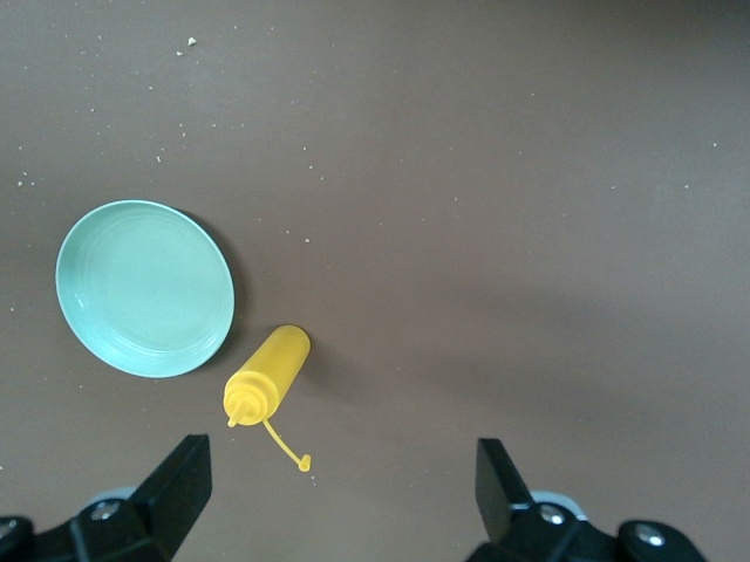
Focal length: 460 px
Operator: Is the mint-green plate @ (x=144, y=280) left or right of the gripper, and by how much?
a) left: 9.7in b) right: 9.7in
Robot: a
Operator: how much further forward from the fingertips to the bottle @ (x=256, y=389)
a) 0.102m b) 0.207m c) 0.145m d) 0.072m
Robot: b
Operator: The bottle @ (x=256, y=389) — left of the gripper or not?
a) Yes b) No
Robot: a
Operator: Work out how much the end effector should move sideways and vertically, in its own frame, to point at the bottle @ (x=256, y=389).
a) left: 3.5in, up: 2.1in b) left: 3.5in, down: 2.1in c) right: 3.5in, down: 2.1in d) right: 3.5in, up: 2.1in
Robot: b
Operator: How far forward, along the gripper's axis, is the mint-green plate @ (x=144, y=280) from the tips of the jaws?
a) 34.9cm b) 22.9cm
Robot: a
